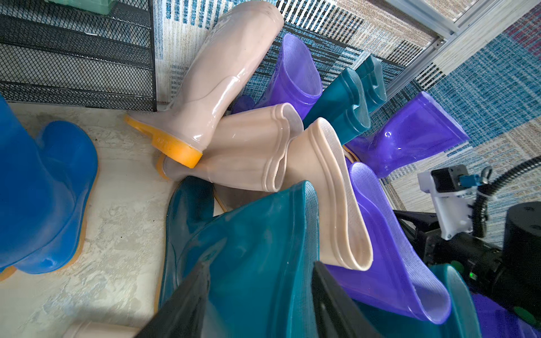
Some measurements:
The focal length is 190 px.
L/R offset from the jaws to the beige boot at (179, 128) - Left: 12.3 centimeters
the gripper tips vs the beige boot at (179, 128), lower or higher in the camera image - Lower
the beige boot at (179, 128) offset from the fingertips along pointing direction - 21.5 centimeters
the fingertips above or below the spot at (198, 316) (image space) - Above
